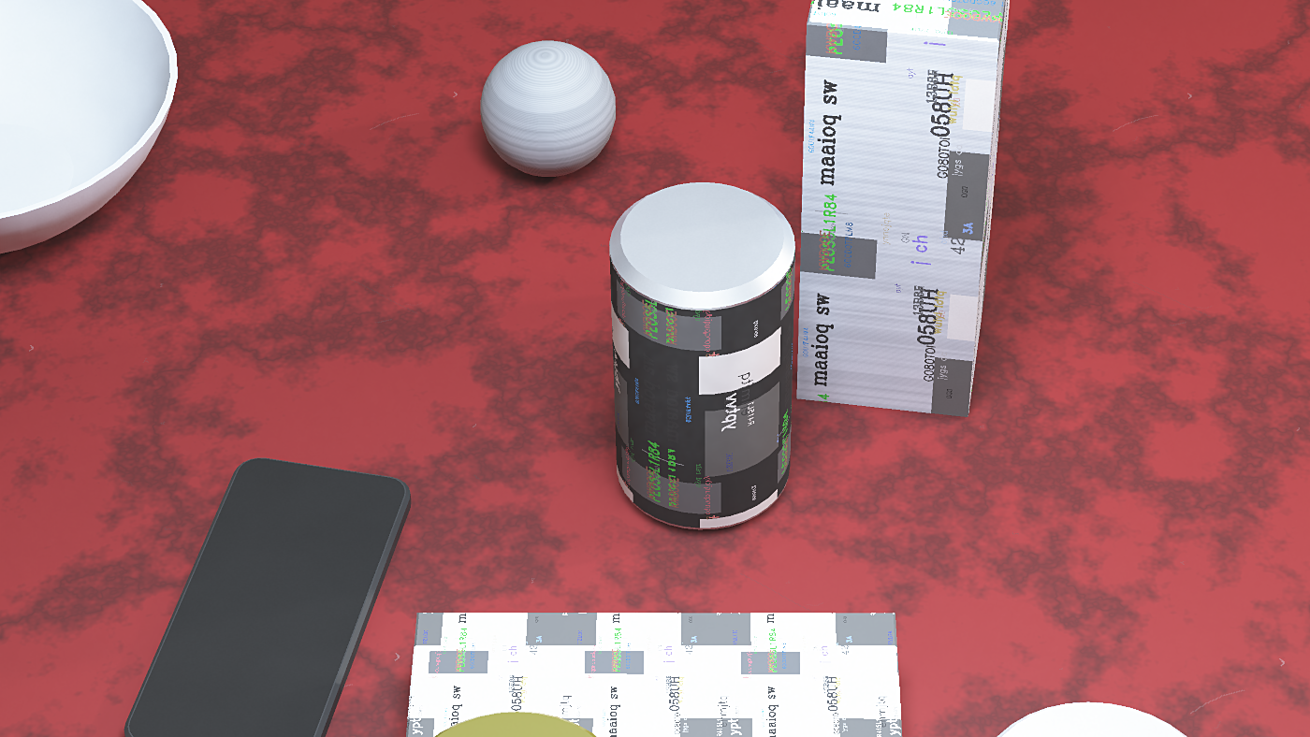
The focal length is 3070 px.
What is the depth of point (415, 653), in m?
1.065
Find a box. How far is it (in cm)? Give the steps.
Position in the image: (897, 198)
Edges: (802, 193), (991, 209)
Size in pixels = sqrt((991 - 802)^2 + (209 - 193)^2) = 190 px
Actual size ≈ 6.9 cm
Distance = focal length * actual size / size in pixels = 3070 * 6.9 / 190 = 111.5 cm
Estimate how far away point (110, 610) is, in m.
1.128
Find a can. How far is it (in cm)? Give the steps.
Position in the image: (703, 354)
Edges: (702, 182), (702, 528)
Size in pixels = 528 - 182 = 346 px
Actual size ≈ 13.2 cm
Distance = focal length * actual size / size in pixels = 3070 * 13.2 / 346 = 117.1 cm
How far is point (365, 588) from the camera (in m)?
1.123
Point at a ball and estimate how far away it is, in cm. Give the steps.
Position in the image: (547, 108)
Edges: (480, 108), (615, 108)
Size in pixels = 615 - 480 = 135 px
Actual size ≈ 5.6 cm
Distance = focal length * actual size / size in pixels = 3070 * 5.6 / 135 = 127.3 cm
